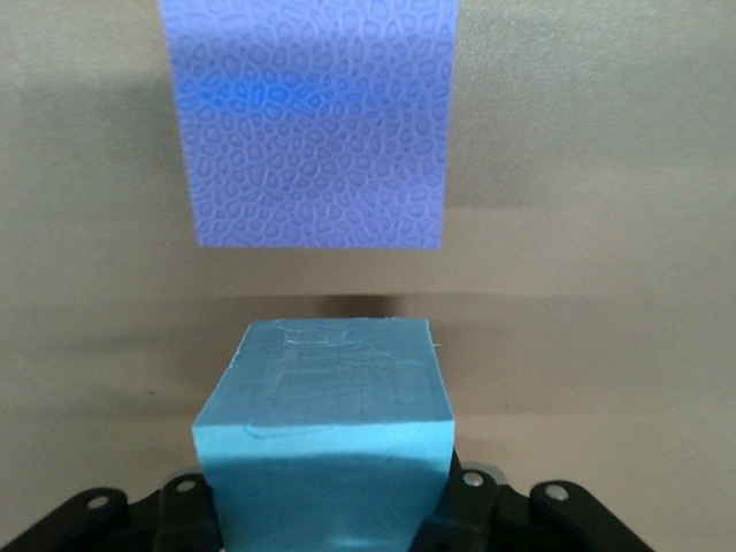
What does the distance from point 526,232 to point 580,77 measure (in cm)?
5.8

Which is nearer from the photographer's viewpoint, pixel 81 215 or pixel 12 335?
pixel 81 215

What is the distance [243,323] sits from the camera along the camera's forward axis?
0.200m

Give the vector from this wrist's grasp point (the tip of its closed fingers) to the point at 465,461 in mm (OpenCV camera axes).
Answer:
(61, 37, 70)

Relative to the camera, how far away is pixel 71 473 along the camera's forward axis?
0.799 feet

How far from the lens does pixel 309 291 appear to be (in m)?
0.192

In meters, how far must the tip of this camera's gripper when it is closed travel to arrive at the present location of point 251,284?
0.075

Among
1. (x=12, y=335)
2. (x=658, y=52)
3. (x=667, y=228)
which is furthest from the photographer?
(x=12, y=335)

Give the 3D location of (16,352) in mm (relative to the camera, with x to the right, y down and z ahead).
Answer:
(-168, 36, 209)

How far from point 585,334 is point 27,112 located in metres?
0.242

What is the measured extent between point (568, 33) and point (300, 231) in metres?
0.114

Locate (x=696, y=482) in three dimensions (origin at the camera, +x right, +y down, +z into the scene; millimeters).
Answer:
(174, 110, 236)

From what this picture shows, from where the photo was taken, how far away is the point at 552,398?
8.44 inches

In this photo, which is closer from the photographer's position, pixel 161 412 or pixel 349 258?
pixel 349 258

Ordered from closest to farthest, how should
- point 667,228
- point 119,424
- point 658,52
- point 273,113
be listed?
point 273,113
point 658,52
point 667,228
point 119,424

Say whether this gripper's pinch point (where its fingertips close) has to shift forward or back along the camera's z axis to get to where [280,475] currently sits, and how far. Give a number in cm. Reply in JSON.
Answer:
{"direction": "back", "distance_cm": 5.5}

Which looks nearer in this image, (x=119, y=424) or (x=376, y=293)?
(x=376, y=293)

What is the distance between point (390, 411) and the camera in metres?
0.110

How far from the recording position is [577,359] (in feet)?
0.671

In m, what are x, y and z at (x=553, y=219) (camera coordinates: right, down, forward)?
(0.073, -0.023, 0.176)

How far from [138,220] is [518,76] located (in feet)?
0.509

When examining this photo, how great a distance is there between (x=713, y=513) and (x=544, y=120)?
243 millimetres

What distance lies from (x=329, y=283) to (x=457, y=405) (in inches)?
3.50

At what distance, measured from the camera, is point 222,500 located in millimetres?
114

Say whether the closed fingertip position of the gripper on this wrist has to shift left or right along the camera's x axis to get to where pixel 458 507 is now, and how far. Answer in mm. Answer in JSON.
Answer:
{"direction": "right", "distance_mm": 31}

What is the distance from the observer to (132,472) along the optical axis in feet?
0.794

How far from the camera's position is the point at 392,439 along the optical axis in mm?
107
